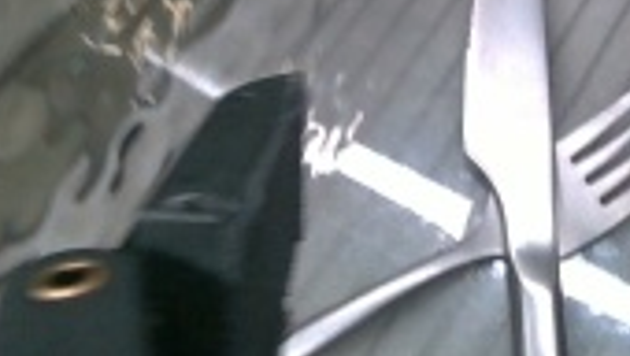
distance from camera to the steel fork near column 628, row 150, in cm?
18.5 cm
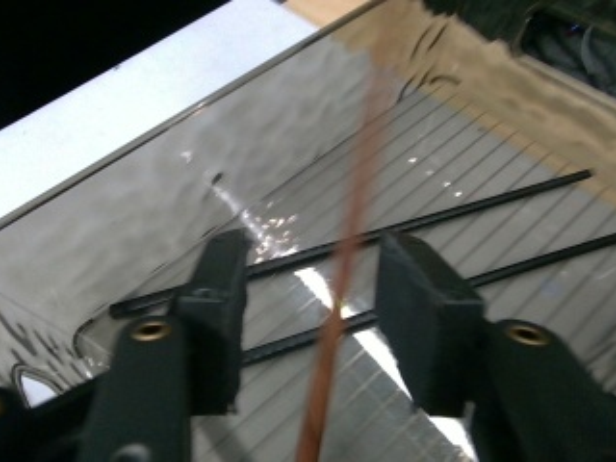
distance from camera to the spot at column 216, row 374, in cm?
7.2 cm
